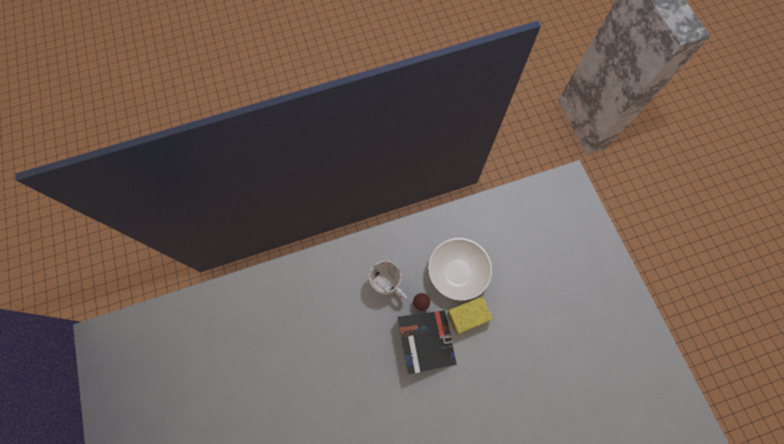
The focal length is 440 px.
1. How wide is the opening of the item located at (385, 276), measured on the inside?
0.071 m
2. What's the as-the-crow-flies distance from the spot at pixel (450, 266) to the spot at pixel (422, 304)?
0.128 m
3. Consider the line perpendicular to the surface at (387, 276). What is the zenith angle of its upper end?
0 degrees
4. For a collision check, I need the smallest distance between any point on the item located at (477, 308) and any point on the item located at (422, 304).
0.045 m
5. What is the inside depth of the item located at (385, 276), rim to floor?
0.055 m
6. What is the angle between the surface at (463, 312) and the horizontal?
0 degrees
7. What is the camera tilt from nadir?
19 degrees
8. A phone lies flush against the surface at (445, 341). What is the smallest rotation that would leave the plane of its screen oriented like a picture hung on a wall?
66 degrees
